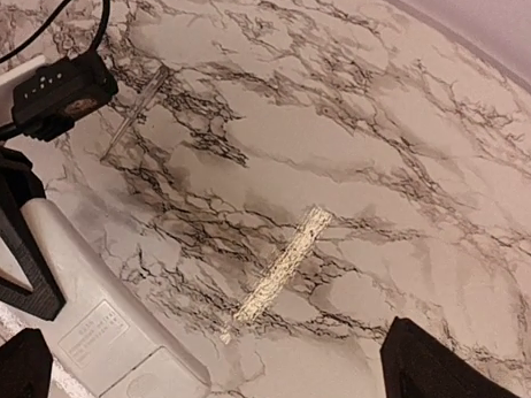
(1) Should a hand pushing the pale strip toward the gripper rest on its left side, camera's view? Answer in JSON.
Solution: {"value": "no"}
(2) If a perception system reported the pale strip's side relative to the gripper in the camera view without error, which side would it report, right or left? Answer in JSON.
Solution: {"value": "right"}
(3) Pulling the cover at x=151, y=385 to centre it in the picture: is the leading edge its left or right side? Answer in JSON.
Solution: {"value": "right"}
